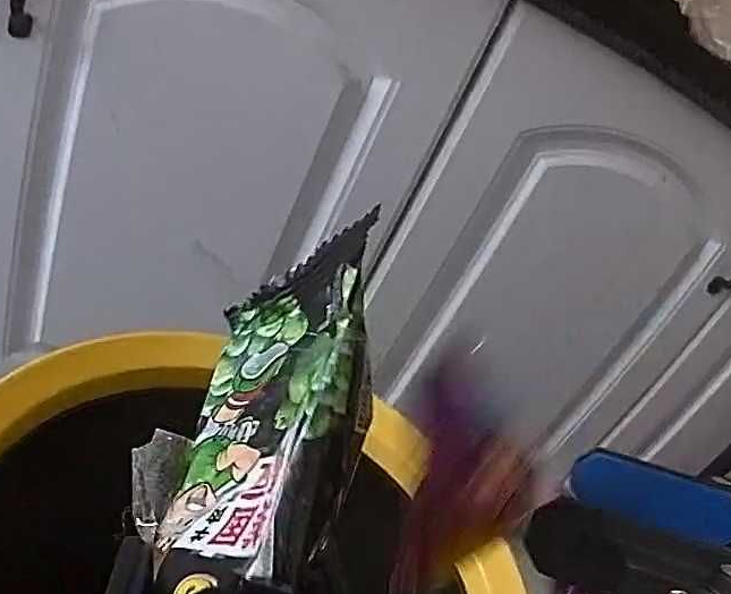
What distance separates point <444, 169> from point <724, 291>? Answer in inches. No need to be exact.

~15 inches

What distance separates point <657, 33> from point <31, 121>? Answer in inches. No need to be exact.

~21 inches

What distance separates point <399, 66> from point <186, 566>? Answer in inches. No need to be exact.

~20 inches

What depth does the camera see point <724, 291> at? Answer in inches. No need to be exact.

~29 inches

Find the distance between point <31, 121> and the camera. Answer in inches. No need to be exact.

~21 inches

How far back from the lens is point <657, 33>? Answer in inches. No need to be exact.

~21 inches

